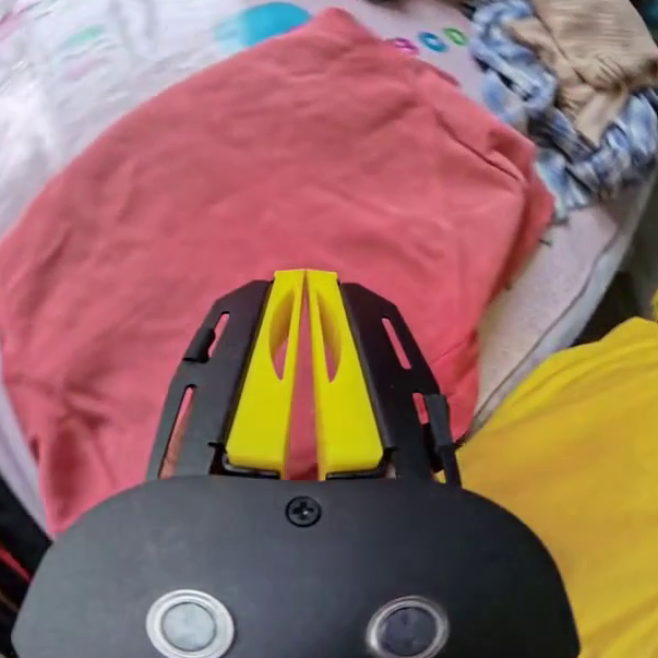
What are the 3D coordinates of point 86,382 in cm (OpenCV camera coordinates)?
(-20.9, 5.6, 21.5)

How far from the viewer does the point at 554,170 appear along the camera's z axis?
0.347 m

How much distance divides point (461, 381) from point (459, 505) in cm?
23.6

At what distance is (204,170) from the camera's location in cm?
23.6

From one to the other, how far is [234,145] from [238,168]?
0.081 feet

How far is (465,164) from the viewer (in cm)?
26.4

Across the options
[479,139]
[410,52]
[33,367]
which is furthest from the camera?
[410,52]

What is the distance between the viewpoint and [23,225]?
0.189 metres

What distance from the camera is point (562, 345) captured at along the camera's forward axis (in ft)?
1.150

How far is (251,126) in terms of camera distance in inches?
9.44

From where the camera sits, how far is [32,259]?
19.6 centimetres

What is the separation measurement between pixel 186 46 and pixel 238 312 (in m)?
0.414

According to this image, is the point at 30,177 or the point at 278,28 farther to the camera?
the point at 278,28

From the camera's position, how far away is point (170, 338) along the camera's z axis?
0.777 feet

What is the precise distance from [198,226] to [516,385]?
0.386 metres

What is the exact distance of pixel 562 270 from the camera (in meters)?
0.352

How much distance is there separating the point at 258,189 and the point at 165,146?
4.01 inches

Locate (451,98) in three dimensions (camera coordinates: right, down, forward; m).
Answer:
(0.140, -0.238, 0.255)

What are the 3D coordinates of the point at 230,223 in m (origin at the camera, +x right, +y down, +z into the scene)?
(-0.085, -0.091, 0.246)

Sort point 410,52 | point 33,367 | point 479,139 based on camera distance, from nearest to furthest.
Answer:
point 33,367, point 479,139, point 410,52

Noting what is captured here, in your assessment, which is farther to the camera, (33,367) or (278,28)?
(278,28)

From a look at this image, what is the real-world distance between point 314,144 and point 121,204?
19.1 cm

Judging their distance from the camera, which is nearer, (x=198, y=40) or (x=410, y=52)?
(x=198, y=40)
